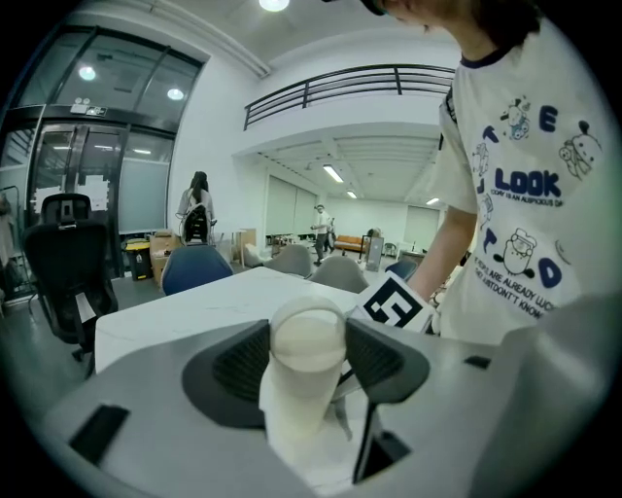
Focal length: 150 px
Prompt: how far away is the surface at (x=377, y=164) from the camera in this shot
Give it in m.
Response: That's 3.067 meters.

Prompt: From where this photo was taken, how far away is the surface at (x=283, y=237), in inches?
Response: 170.4 inches from the camera.

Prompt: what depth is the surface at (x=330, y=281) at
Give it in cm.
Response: Looks like 98.5 centimeters.

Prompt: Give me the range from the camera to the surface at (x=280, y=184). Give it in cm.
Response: Looks like 412.3 centimeters.

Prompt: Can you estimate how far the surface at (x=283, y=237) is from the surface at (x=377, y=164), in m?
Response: About 3.226 meters apart.

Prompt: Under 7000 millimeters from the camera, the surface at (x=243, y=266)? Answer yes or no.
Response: Yes

